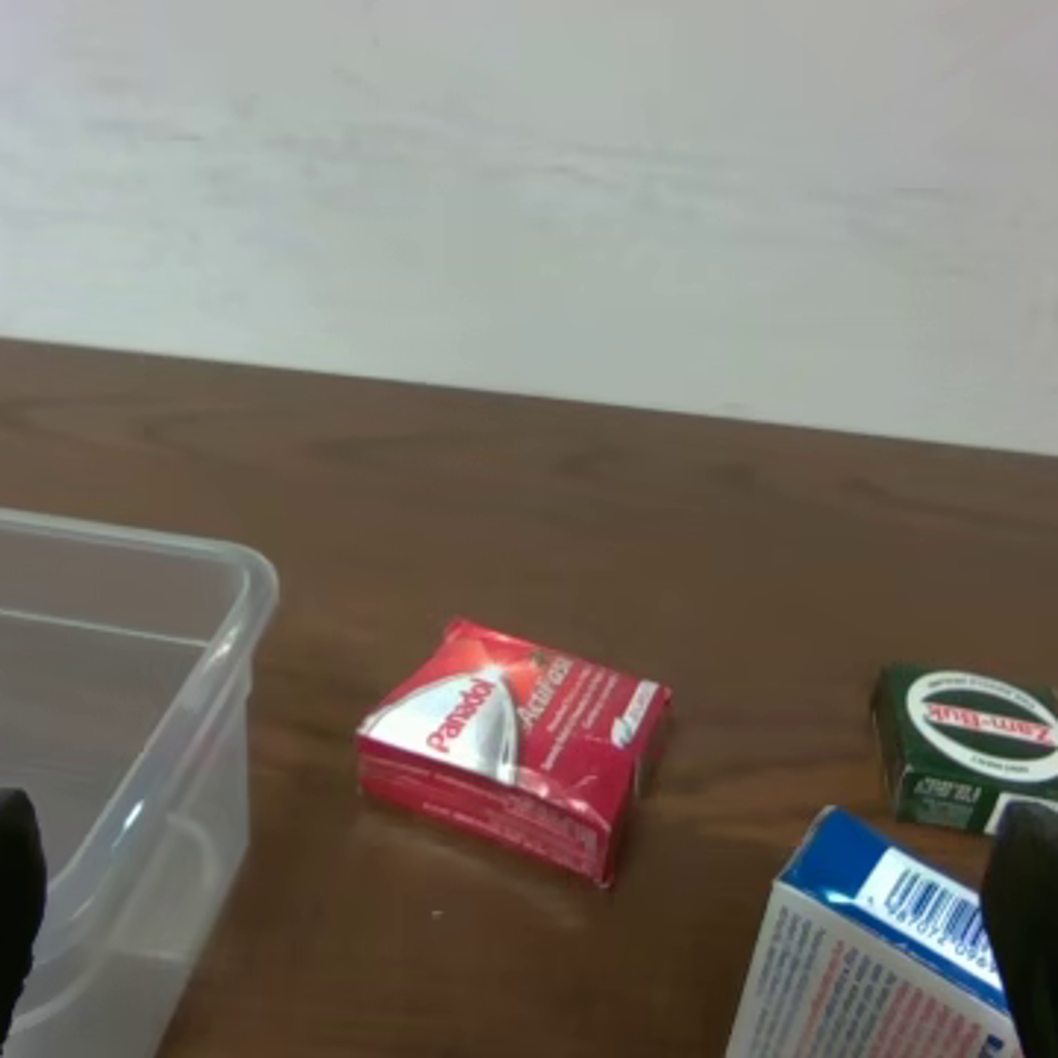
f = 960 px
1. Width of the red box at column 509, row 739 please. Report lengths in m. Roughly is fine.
~0.09m
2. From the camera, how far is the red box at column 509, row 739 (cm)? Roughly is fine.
~30cm
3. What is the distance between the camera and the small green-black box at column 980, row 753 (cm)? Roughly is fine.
~32cm
